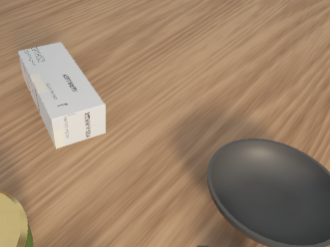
3D dist the box at 62,95 to the bowl at 277,195:
22.4 centimeters
the box at 62,95 depth (from camera):
32.1 centimeters
the bowl at 277,195 range from camera:
31.1 centimeters
pixel 292,189 camera range:
31.8 centimeters
est. distance pixel 163,239 to pixel 229,180:
8.7 centimeters
Euclidean distance pixel 45,53 to pixel 292,189:
30.1 centimeters
